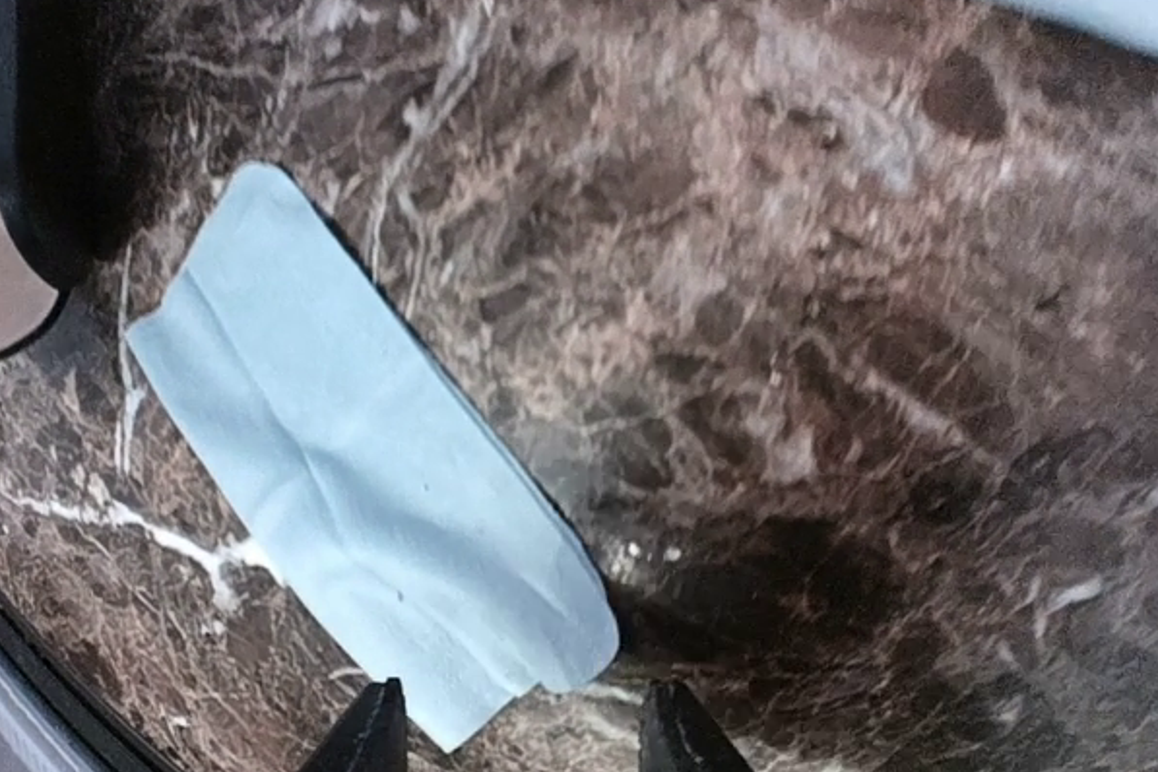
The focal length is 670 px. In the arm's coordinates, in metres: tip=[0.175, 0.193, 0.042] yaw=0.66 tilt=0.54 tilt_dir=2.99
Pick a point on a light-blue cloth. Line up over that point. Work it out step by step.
Light-blue cloth: at (404, 524)
Going straight down, the gripper lands at: (586, 631)
Offset right in the image ≈ -0.041 m
Offset up in the image ≈ 0.018 m
Image right, in the arm's axes = (cos(yaw), sin(yaw)) = (cos(0.66), sin(0.66)) = (0.790, 0.613)
Image up, in the arm's axes = (-sin(yaw), cos(yaw)) = (-0.613, 0.790)
Move = offset right × image right + offset up × image up = -0.041 × (0.790, 0.613) + 0.018 × (-0.613, 0.790) = (-0.043, -0.011) m
New position = tip + move = (0.175, 0.193) + (-0.043, -0.011) = (0.132, 0.182) m
Distance to move = √((-0.043)² + (-0.011)²) = 0.044 m
Lined up before moving (within 0.02 m)? 0.044 ≥ 0.02, so no
